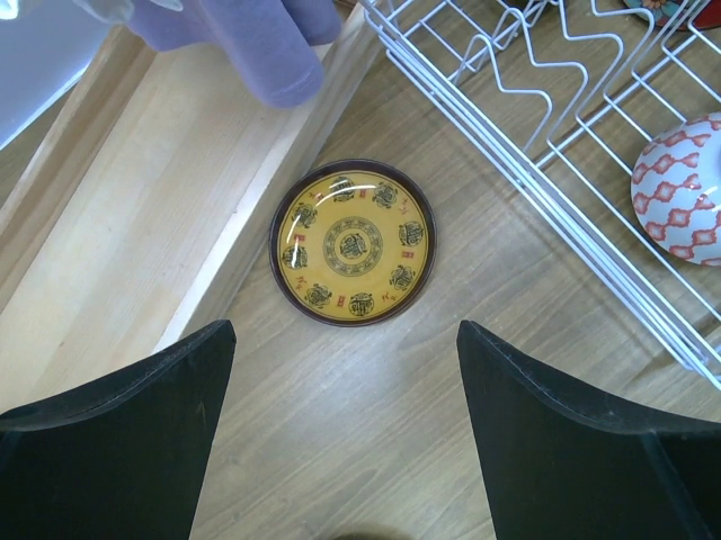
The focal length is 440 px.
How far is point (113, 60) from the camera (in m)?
0.441
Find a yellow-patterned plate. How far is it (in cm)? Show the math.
Position in the image: (354, 227)
Endpoints: (270, 243), (435, 243)
Apparent size = 435 - 270 = 165 px
Real size: about 14.9 cm
Depth = focal length * real size / apparent size = 440 * 14.9 / 165 = 39.7 cm
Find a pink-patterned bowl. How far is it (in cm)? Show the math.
Position in the image: (677, 171)
Endpoints: (675, 128), (675, 255)
Apparent size = 255 - 128 = 127 px
Real size: about 9.2 cm
Depth = focal length * real size / apparent size = 440 * 9.2 / 127 = 31.9 cm
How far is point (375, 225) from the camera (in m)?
0.401
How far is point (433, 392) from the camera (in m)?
0.376
